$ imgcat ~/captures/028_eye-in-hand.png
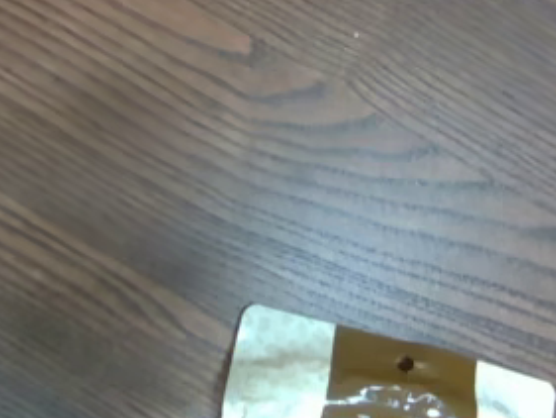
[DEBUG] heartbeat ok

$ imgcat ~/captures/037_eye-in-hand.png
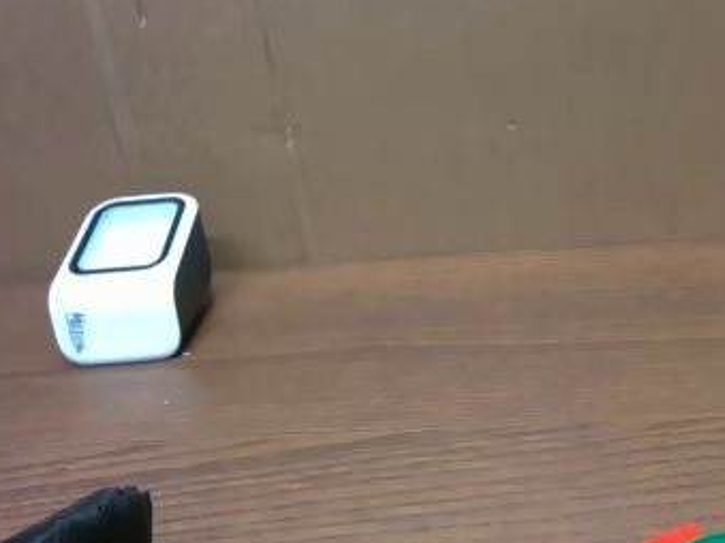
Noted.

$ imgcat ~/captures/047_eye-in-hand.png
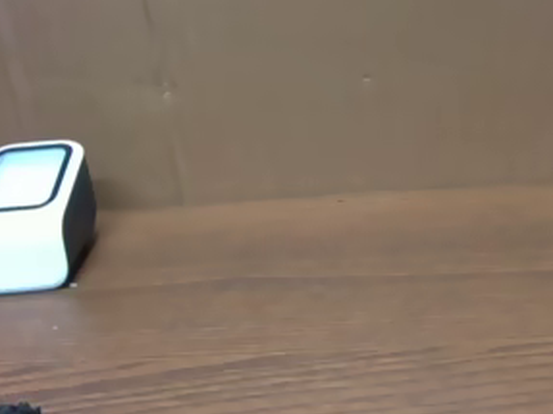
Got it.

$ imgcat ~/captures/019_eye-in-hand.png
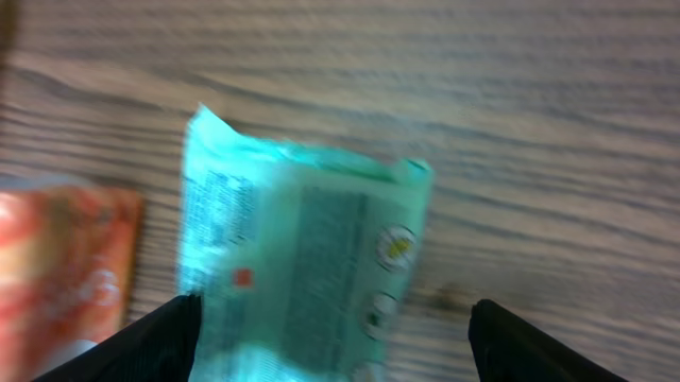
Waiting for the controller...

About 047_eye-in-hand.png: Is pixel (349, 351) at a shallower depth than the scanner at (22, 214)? yes
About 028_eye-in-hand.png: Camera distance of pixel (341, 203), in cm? 31.3 centimetres
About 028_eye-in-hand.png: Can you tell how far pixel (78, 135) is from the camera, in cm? 29.4 centimetres
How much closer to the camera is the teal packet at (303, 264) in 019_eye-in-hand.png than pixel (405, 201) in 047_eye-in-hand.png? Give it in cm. 50.0 centimetres
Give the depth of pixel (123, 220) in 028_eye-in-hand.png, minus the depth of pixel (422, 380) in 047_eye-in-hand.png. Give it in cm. -7.1 centimetres
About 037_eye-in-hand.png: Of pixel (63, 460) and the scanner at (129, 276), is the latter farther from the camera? yes
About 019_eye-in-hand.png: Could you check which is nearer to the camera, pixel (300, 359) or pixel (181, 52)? pixel (300, 359)
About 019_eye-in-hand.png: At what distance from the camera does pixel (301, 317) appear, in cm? 10.1 centimetres
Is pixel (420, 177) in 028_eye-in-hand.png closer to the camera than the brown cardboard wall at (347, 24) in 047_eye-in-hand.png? yes
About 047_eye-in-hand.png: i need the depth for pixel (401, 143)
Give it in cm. 60.8 centimetres
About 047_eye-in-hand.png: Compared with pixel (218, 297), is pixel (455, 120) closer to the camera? no
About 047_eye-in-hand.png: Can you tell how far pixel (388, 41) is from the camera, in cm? 57.0 centimetres
